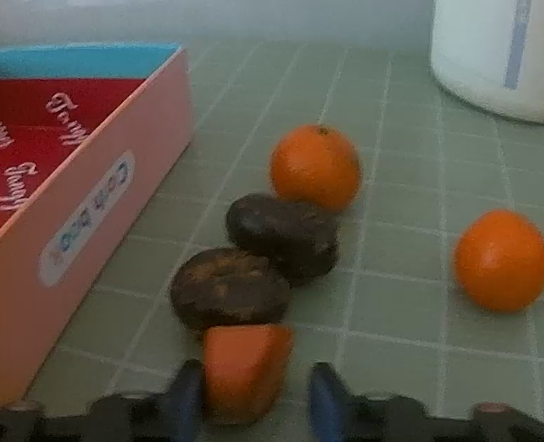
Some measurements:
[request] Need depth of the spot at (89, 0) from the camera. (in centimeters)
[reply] 48.9
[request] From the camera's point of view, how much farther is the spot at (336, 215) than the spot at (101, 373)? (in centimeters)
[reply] 7.1
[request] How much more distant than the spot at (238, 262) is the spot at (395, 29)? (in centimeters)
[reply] 25.0
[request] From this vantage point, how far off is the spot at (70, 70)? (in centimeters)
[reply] 29.5
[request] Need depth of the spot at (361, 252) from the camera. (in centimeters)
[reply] 22.2
